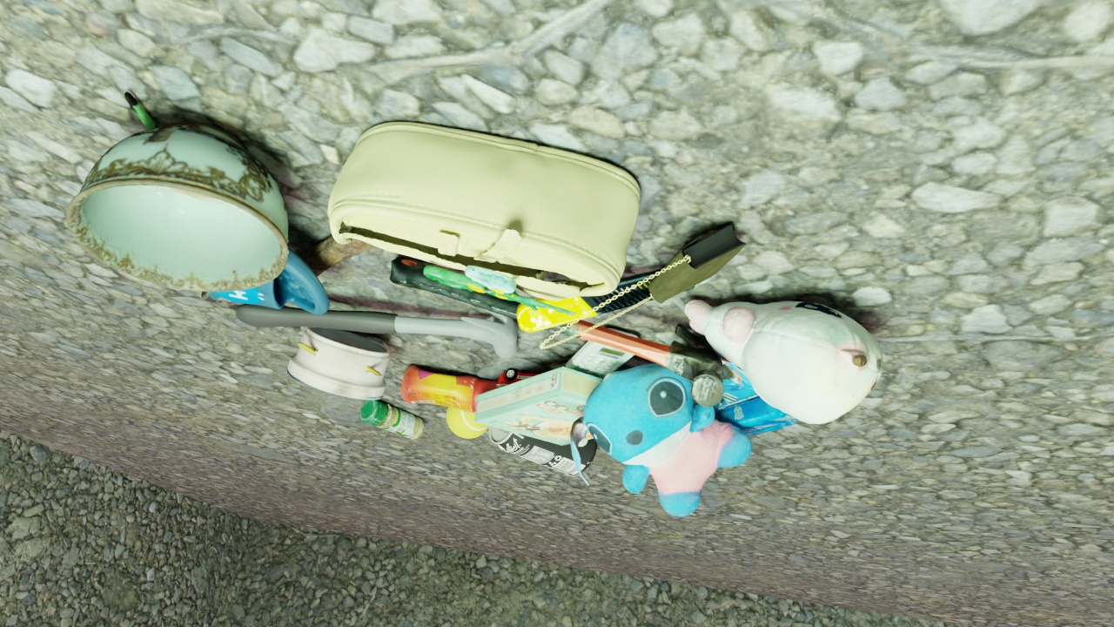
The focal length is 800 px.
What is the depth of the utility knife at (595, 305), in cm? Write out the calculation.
Edge pixels: (518, 308), (679, 268)
Actual size parallel to the image plane ≈ 14.6 cm
Size in pixels = √((679 − 518)² + (308 − 268)²) = 166 px
Depth = focal length × actual size ÷ size in pixels = 800 × 14.6 ÷ 166 = 70.4 cm
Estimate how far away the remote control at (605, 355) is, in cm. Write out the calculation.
Edge pixels: (565, 366), (638, 334)
Actual size parallel to the image plane ≈ 9.0 cm
Size in pixels = √((638 − 565)² + (366 − 334)²) = 80 px
Depth = focal length × actual size ÷ size in pixels = 800 × 9.0 ÷ 80 = 90.0 cm
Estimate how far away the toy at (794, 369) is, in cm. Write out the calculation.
Edge pixels: (698, 299), (823, 424)
Actual size parallel to the image plane ≈ 15.9 cm
Size in pixels = √((823 − 698)² + (424 − 299)²) = 177 px
Depth = focal length × actual size ÷ size in pixels = 800 × 15.9 ÷ 177 = 71.9 cm
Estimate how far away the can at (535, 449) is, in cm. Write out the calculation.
Edge pixels: (487, 436), (596, 449)
Actual size parallel to the image plane ≈ 15.8 cm
Size in pixels = √((596 − 487)² + (449 − 436)²) = 110 px
Depth = focal length × actual size ÷ size in pixels = 800 × 15.8 ÷ 110 = 114.9 cm
